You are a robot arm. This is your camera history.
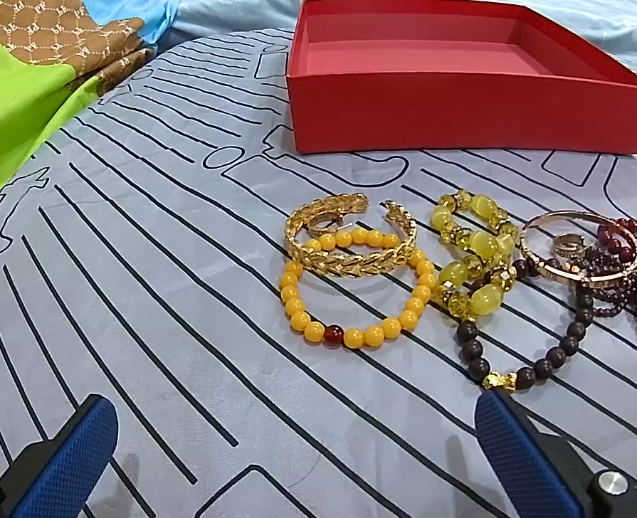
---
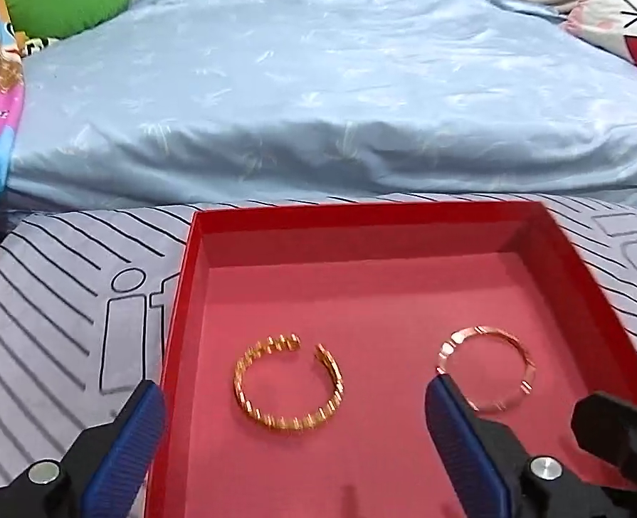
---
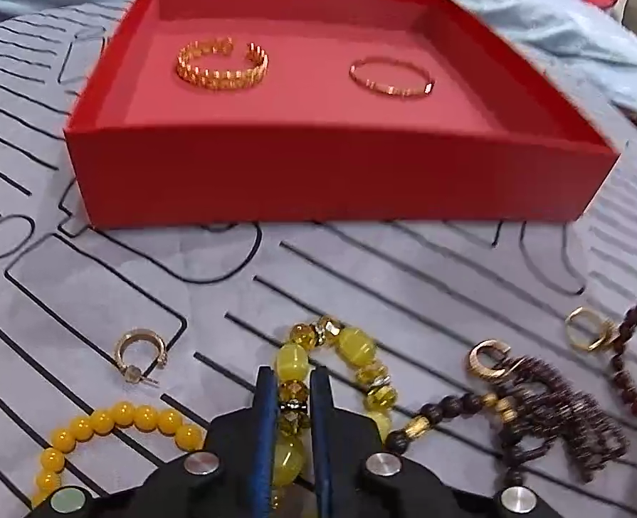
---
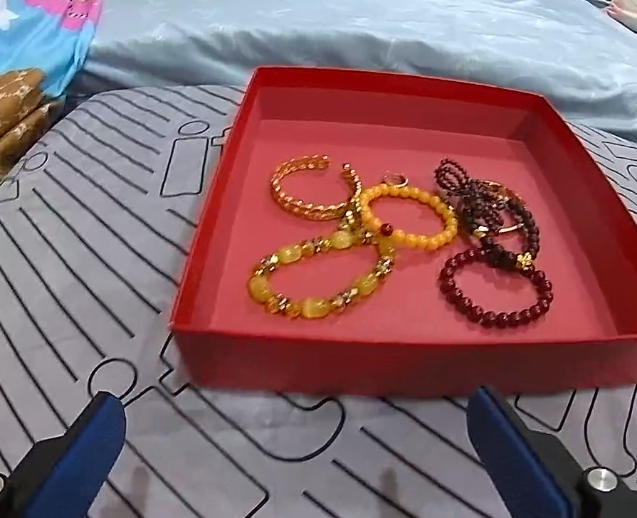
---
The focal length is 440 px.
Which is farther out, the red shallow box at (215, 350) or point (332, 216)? point (332, 216)
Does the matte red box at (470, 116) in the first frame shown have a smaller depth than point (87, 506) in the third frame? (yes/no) no
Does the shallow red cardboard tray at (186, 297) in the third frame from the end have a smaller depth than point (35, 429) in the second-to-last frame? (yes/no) no
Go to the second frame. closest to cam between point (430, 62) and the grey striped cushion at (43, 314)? the grey striped cushion at (43, 314)
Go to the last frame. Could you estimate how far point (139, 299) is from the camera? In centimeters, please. 22.0 cm
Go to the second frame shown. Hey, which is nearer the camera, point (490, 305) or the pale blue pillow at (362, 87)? point (490, 305)
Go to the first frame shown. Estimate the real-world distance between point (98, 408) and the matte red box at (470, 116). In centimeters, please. 22.7 cm
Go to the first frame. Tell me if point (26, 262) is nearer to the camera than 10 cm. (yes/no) no
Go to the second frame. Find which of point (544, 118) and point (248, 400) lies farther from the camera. point (544, 118)
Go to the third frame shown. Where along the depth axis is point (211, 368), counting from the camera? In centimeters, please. 13.5 cm
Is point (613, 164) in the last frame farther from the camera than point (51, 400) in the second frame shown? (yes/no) yes
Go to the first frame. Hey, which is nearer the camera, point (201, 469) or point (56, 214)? point (201, 469)
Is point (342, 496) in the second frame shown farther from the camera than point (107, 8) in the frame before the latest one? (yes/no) no
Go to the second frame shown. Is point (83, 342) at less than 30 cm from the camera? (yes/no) yes
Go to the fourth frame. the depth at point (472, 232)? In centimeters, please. 25.4 cm
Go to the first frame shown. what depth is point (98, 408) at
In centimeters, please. 9.9 cm
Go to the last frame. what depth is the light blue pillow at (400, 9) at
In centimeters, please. 51.1 cm
